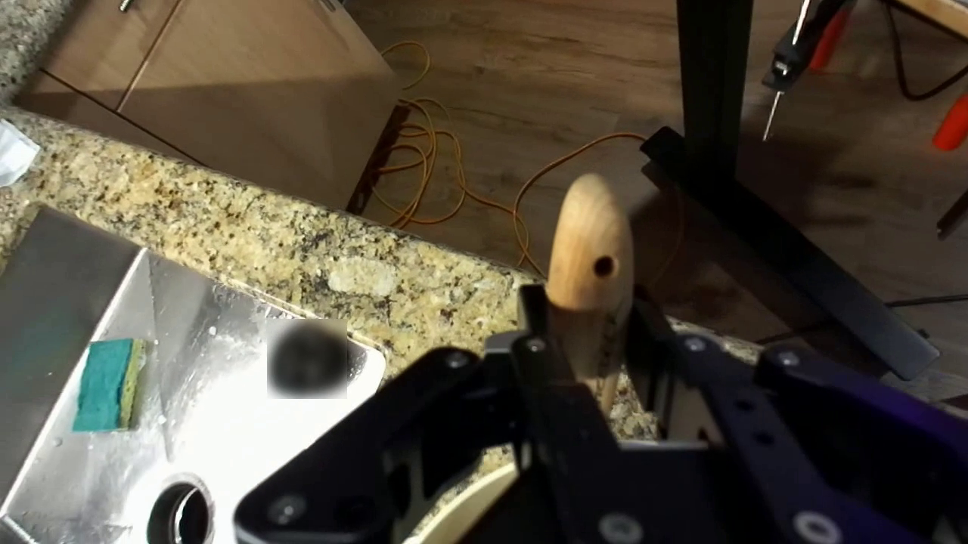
Query: Could you tell me how long the green sponge is in the real world in meters? Tell me briefly.
Result: About 0.111 m.
Query: nearer the camera? the green sponge or the handle located at x=590, y=273
Answer in a sentence.
Result: The handle is the nearer one.
